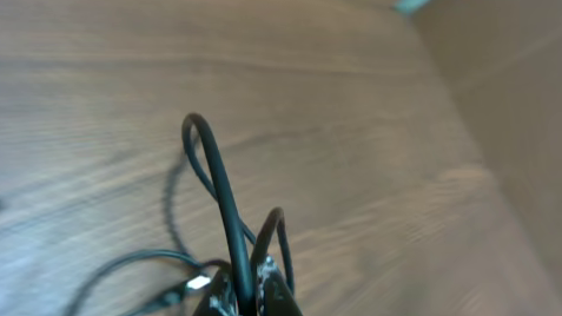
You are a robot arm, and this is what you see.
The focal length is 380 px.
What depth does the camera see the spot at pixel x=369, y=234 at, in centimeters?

48.2 centimeters.

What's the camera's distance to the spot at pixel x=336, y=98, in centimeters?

56.0 centimeters.

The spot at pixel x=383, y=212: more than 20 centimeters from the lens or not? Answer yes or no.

Yes.

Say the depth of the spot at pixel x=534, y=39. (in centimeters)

74.7 centimeters.

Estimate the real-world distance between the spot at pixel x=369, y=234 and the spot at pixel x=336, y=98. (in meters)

0.198 meters.

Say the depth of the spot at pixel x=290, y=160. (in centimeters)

44.4 centimeters.

